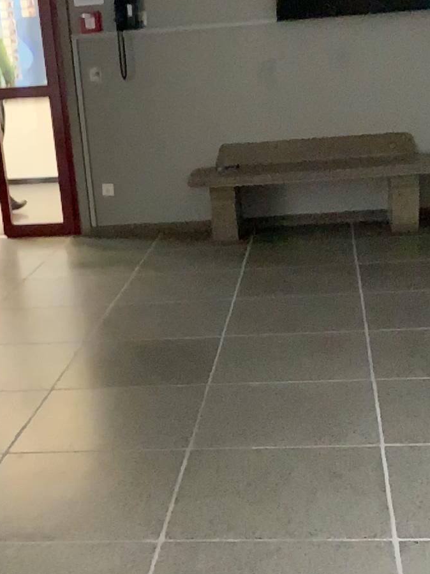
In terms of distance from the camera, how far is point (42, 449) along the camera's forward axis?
3.71m

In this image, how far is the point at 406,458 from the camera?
3.42 meters

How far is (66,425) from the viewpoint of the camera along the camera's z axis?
392cm

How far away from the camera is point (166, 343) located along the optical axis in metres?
4.80

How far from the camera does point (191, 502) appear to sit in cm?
321

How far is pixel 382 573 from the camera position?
271 centimetres

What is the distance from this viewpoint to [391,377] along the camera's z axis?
4.21 metres
